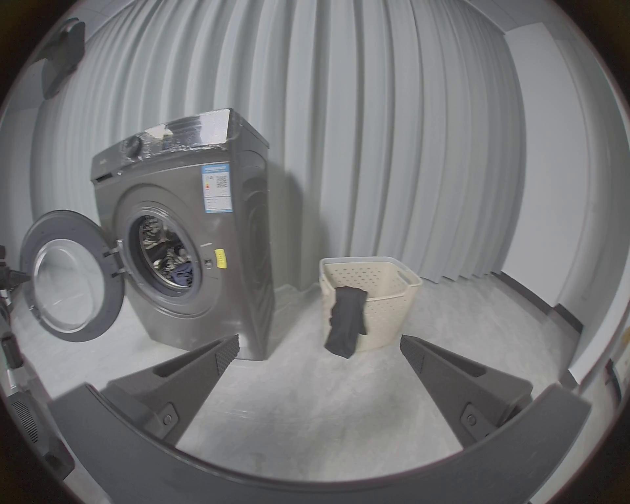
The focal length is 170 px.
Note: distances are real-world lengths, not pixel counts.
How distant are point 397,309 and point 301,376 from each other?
45.4 centimetres

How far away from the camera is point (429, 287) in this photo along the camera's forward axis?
115.3 centimetres

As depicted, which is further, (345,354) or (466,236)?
(466,236)

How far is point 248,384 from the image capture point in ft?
1.683

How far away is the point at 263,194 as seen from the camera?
631 mm

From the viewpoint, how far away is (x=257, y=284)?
552 mm

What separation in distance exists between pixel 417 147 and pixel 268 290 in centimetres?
111.4

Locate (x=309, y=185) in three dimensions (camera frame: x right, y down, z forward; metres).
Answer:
(-0.030, -0.341, 0.842)

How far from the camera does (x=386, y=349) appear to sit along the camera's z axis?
682 millimetres

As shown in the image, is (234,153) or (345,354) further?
(345,354)

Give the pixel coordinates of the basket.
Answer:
(387,295)

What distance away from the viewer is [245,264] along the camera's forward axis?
0.443m

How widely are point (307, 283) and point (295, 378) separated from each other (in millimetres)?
603

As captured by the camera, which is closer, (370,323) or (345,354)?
(345,354)

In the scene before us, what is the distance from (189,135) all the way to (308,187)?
2.024ft

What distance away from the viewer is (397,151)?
843 mm

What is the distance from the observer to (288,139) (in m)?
0.790

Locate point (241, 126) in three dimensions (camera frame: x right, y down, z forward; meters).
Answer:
(-0.174, -0.294, 0.322)
